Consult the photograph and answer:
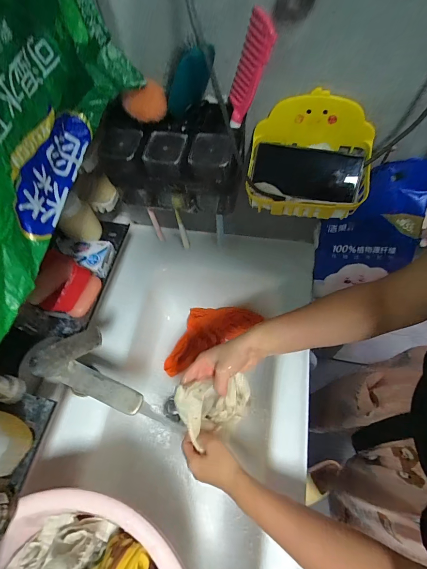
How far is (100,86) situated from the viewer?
0.39m

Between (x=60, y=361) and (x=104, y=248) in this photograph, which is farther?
(x=104, y=248)

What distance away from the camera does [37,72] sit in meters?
0.31

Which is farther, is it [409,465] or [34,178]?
[409,465]

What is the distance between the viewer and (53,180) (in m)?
0.35

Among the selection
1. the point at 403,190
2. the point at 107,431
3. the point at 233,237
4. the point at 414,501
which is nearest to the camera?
the point at 414,501

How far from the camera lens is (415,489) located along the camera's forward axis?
422 millimetres

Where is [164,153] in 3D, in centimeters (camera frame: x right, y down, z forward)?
(-7.3, -19.4, 45.4)

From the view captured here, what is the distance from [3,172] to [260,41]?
0.35 m

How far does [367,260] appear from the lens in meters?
0.63

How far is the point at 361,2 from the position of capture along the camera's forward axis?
388 millimetres

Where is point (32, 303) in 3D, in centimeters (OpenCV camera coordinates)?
(-28.1, 3.0, 47.5)

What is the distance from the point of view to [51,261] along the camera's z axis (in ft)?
1.64

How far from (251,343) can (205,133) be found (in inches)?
12.66

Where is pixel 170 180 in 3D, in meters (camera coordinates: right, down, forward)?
(-0.067, -0.162, 0.476)

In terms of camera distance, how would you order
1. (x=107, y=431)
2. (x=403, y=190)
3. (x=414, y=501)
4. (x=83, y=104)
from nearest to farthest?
(x=83, y=104) → (x=414, y=501) → (x=403, y=190) → (x=107, y=431)

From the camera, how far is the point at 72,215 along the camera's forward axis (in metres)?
0.53

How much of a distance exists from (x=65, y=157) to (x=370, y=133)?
451 mm

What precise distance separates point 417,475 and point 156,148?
0.59 meters

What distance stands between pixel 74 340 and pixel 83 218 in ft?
0.75

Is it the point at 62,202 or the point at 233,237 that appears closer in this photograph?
the point at 62,202

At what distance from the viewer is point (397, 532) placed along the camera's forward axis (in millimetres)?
504

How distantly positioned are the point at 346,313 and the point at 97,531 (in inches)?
17.54
